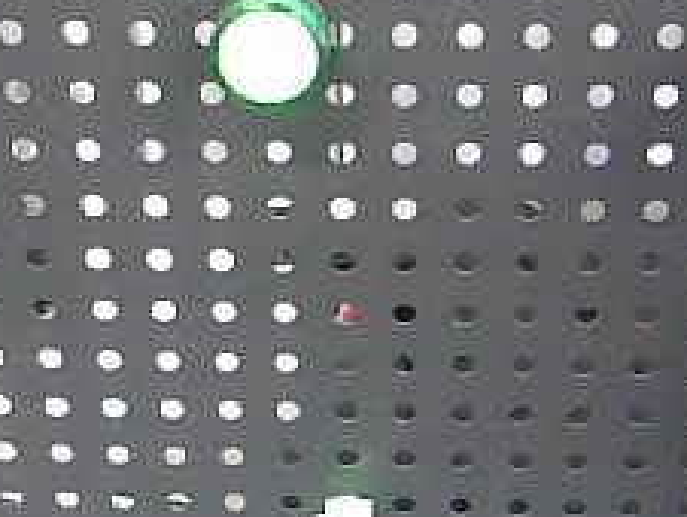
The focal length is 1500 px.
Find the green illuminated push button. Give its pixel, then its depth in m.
(272, 47), 0.346 m
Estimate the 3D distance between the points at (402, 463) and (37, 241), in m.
0.12
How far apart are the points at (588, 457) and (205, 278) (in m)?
0.12
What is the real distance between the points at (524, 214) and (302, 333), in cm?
6.8
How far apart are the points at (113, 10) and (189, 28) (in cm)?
1.8
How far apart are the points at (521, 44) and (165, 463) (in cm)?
15.7
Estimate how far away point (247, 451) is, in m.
0.41
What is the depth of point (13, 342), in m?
0.40
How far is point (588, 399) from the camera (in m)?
0.40
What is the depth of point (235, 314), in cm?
39.3
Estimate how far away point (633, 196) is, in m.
0.37
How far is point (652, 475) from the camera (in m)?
0.41
